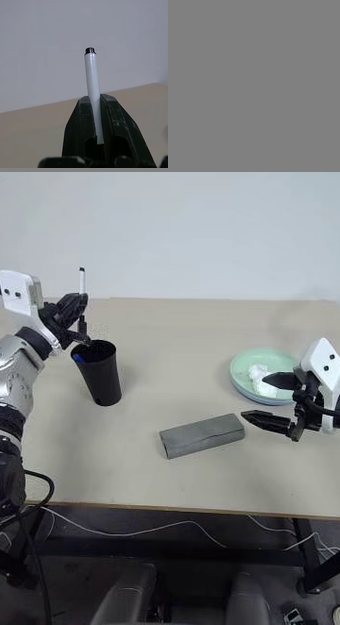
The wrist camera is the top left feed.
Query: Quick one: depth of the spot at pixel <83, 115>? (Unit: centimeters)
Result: 6.9 centimeters
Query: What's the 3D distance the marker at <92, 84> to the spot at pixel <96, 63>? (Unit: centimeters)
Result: 1.6 centimeters
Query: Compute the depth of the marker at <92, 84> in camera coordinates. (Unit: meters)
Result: 0.094 meters
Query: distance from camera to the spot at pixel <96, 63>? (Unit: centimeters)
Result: 9.9 centimeters
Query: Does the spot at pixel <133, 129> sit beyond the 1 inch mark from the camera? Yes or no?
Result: Yes
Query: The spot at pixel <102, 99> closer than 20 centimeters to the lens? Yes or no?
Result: Yes
